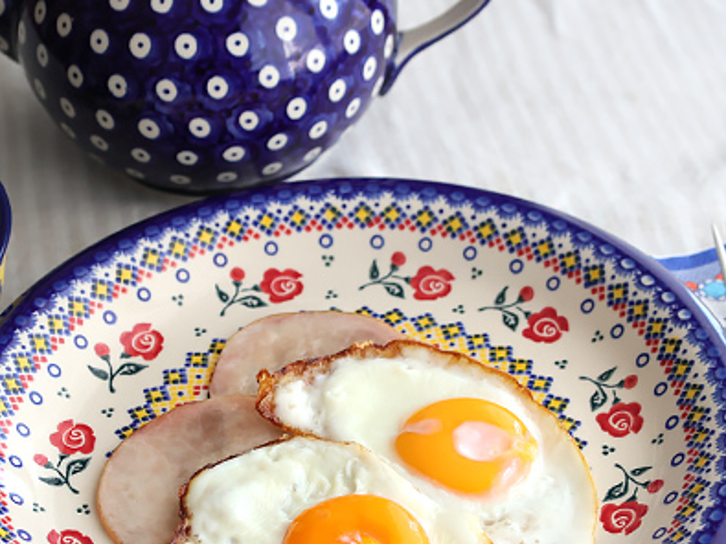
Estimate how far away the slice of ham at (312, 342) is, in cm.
75.4
